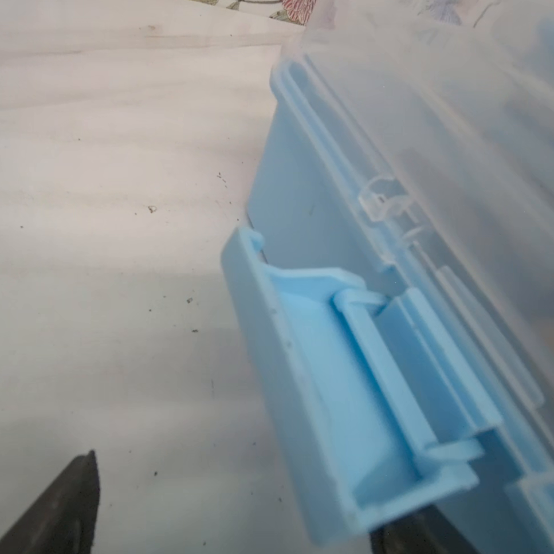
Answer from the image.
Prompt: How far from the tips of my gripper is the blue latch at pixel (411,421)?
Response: about 45 mm

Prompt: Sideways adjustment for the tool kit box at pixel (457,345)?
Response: 50 mm right

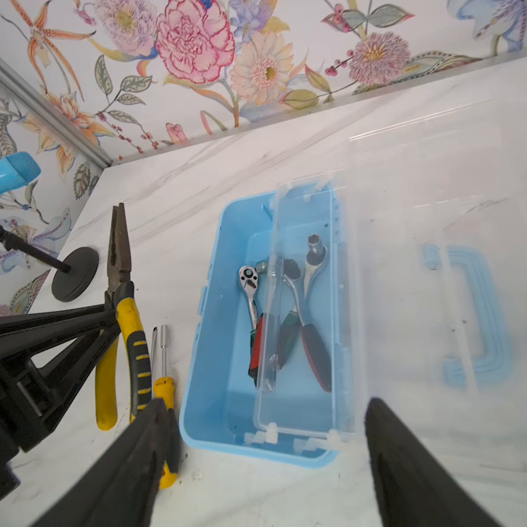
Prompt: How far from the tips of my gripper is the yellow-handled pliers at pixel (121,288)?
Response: about 170 mm

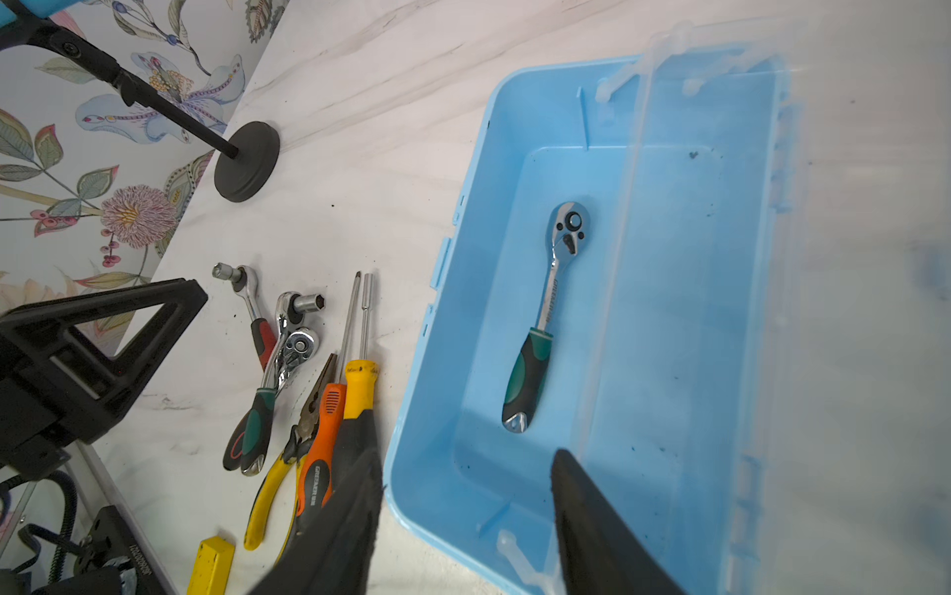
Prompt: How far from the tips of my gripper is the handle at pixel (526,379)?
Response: about 131 mm

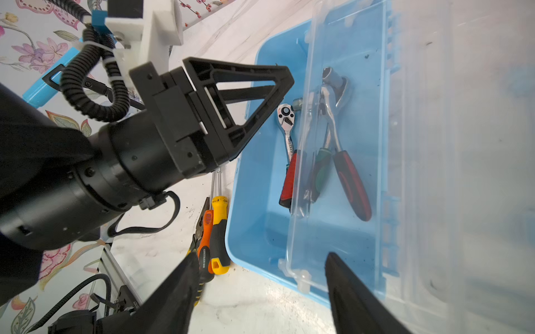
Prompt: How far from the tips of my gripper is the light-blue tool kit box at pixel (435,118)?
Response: about 214 mm

